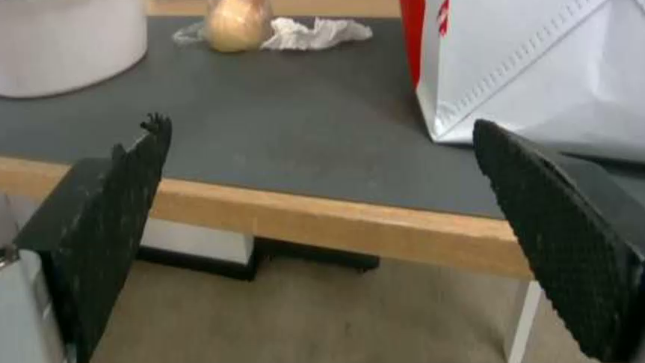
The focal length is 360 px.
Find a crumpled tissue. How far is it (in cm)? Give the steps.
Position in the image: (315, 34)
Endpoints: (273, 33), (372, 36)
Apparent size = sqrt((372 - 273)^2 + (36 - 33)^2) = 99 px
True size ≈ 14.0 cm
Distance = focal length * true size / apparent size = 360 * 14.0 / 99 = 50.9 cm
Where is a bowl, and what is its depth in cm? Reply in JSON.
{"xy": [46, 24], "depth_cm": 38.0}
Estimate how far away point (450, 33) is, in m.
0.275
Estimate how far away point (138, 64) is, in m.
0.475
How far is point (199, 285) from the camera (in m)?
1.236
